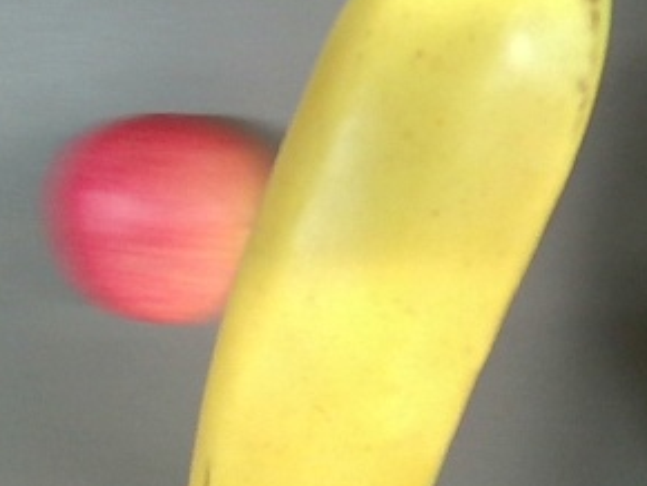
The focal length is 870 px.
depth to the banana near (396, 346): 0.112 m
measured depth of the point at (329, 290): 0.111 m
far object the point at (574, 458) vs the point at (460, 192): The point at (574, 458)
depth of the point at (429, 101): 0.102 m
